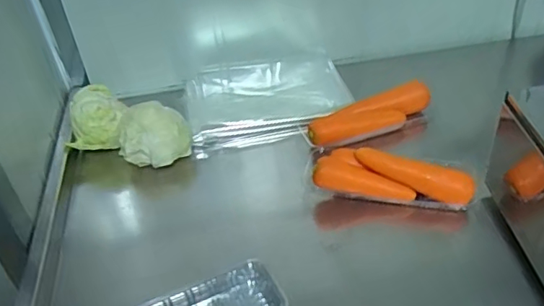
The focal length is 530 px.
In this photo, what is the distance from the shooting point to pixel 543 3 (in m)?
1.129

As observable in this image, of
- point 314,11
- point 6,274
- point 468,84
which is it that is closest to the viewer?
point 6,274

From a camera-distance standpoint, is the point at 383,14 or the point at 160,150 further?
the point at 383,14

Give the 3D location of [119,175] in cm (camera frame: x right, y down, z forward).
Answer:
(-25.2, 3.6, 86.9)

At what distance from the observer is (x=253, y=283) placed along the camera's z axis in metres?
0.626

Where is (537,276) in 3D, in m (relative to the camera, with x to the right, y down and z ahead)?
(0.313, 0.146, 0.621)

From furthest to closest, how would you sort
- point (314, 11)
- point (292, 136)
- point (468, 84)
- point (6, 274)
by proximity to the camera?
1. point (314, 11)
2. point (468, 84)
3. point (292, 136)
4. point (6, 274)

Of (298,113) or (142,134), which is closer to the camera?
(142,134)

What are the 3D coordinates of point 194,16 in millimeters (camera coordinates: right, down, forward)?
(-204, -358, 1382)

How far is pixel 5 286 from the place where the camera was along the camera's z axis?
2.404 ft

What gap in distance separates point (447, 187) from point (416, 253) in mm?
107

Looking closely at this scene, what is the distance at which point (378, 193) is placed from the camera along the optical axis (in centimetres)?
74.3

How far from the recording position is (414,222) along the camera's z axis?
0.754 metres

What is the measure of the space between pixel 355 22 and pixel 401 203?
821 mm

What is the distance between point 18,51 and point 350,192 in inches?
24.01

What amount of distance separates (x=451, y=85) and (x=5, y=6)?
3.034 feet

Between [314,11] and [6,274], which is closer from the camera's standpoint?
[6,274]

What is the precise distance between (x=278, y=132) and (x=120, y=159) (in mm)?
269

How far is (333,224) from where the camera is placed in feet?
2.530

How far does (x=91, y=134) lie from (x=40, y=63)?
21.4cm

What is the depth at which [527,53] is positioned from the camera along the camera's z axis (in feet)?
3.781

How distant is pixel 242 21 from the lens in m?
1.448

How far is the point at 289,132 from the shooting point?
91.6 centimetres
